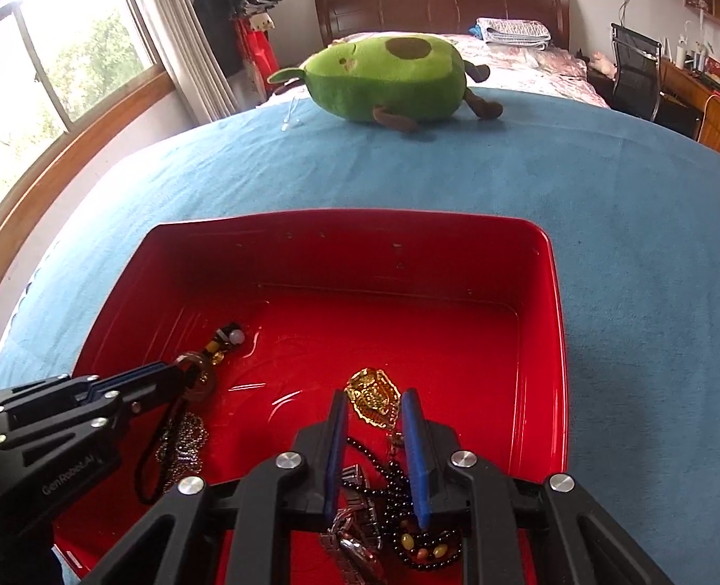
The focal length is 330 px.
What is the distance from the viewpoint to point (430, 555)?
0.344 ft

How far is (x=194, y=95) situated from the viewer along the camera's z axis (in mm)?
1409

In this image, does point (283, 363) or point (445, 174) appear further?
point (445, 174)

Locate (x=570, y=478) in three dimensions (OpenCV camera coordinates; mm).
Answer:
(54, 47, 60)

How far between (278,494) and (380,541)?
0.083m

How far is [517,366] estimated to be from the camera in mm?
157

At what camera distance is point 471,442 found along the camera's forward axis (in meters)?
0.142

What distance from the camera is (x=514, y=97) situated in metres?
0.344

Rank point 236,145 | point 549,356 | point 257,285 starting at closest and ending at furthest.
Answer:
point 549,356
point 257,285
point 236,145

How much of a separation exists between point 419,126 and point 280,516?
0.358 metres

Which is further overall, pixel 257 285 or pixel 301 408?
pixel 257 285

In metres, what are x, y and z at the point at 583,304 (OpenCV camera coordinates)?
(0.139, 0.005, 0.168)

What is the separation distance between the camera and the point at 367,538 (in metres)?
0.110

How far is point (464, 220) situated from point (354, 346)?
3.72 inches

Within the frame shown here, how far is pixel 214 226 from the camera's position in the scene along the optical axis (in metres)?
0.185

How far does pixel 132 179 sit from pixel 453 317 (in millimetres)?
616

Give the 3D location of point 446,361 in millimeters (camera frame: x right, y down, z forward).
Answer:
(47, 37, 170)

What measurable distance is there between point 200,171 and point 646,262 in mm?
502

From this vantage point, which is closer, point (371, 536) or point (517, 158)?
point (371, 536)

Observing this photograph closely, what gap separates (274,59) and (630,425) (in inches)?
93.90

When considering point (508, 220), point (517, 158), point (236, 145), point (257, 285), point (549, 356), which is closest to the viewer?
point (549, 356)

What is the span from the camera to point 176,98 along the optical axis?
139.1 cm

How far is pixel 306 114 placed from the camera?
16.01 inches
